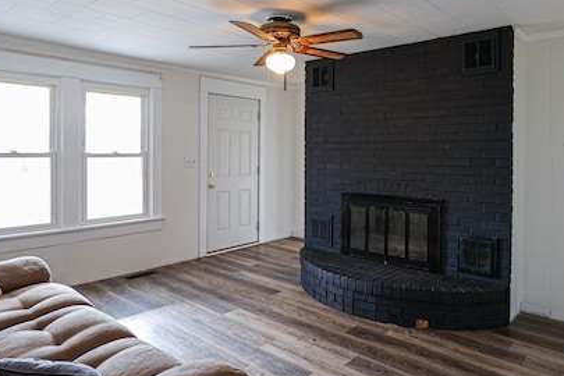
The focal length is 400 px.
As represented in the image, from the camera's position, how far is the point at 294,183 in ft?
21.5

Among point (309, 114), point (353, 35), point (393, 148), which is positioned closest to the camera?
point (353, 35)

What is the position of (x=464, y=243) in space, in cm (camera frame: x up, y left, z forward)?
(-47, -159, 341)

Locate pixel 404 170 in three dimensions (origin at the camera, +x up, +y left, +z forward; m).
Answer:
(0.17, -1.20, 3.82)

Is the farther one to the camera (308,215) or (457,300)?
(308,215)

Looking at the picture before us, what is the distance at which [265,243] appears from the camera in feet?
20.5

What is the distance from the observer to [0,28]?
360 centimetres

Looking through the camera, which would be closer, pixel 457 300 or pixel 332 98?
pixel 457 300

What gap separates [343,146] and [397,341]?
2.05m

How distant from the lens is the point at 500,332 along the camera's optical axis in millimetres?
3133

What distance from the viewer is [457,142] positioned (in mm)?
3436

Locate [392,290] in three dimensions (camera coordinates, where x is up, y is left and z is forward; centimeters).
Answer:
(-84, -92, 333)

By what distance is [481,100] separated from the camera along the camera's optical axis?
3.27 metres

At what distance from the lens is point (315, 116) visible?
4.56m

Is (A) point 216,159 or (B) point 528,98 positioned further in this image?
(A) point 216,159

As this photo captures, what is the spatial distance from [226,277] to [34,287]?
206cm

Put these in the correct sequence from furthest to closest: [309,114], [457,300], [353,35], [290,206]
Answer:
[290,206] → [309,114] → [457,300] → [353,35]

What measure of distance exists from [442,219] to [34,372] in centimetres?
314

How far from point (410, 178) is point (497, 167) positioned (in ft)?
2.66

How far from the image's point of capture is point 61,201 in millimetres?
4337

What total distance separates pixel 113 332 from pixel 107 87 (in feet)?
10.4

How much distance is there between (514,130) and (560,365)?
175cm

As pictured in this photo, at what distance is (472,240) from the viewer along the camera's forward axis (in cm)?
336
